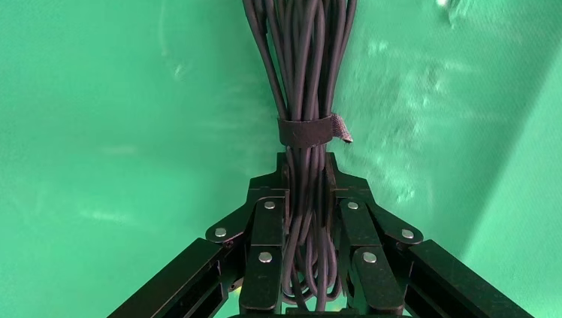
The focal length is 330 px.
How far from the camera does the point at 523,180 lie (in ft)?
0.53

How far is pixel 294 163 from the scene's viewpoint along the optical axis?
0.476ft

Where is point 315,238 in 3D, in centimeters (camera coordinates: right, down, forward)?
(1.7, 3.8, 15.6)

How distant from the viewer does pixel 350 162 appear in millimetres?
170

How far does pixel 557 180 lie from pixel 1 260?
327mm

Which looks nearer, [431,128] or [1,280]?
[431,128]

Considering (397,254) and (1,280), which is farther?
(1,280)

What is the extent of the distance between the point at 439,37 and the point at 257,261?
130mm

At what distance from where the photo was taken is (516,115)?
0.15 m

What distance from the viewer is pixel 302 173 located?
0.471 ft

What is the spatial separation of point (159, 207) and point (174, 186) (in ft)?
0.06

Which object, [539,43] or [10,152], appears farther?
[10,152]

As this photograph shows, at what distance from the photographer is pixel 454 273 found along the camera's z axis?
0.09 m

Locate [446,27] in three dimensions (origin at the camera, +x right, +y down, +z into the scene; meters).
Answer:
(0.076, -0.061, 0.148)

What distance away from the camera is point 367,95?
160 millimetres

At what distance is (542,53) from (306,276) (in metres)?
0.15

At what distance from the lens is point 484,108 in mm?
155
